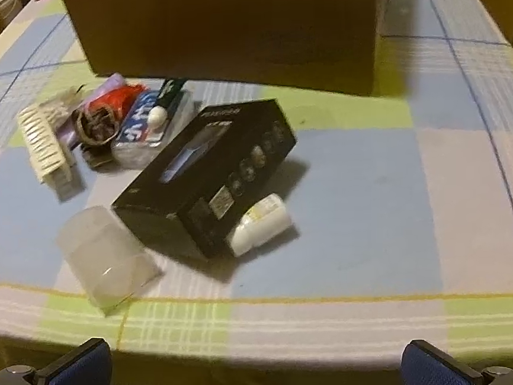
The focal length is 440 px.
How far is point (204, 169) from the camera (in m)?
0.287
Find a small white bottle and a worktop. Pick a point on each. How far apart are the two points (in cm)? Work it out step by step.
Small white bottle: pixel (262, 221), depth ≈ 30.8 cm
Worktop: pixel (377, 207), depth ≈ 33.5 cm
Gap across the image ≈ 9.1 cm
Depth gap = 33.5 − 30.8 = 2.7 cm
Distance = √(gap across the image² + depth gap²) = √(9.1² + 2.7²) = 9.5 cm
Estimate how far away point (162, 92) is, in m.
0.387
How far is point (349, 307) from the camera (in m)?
0.290
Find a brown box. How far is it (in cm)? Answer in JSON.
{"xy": [235, 23], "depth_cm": 38.7}
